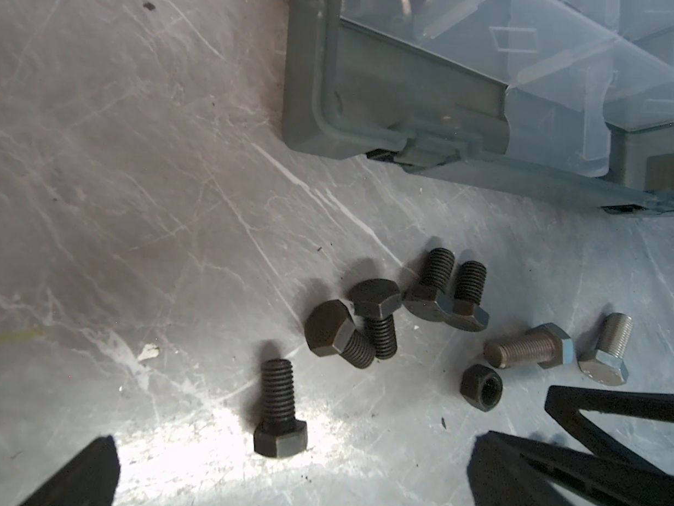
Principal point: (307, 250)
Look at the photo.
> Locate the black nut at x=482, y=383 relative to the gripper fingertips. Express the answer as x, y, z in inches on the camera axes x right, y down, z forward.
(4.2, 0.8, 4.4)
